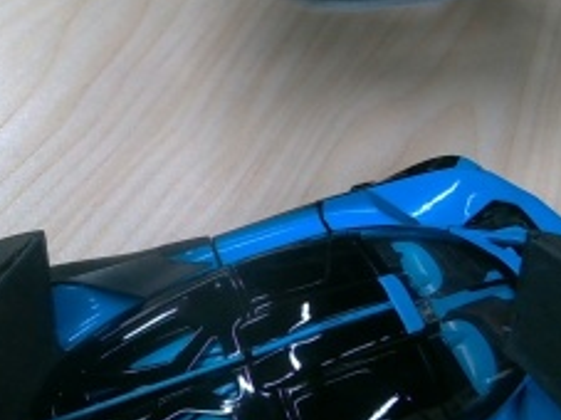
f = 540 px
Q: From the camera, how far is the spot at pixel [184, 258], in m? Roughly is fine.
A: 0.11 m
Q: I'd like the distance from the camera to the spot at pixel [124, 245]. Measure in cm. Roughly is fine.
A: 14 cm
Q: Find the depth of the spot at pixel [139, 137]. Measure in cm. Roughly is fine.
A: 16 cm
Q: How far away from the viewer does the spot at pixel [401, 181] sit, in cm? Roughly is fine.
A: 13 cm
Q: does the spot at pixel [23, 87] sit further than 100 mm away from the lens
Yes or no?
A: yes
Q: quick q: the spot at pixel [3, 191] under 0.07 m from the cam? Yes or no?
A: no
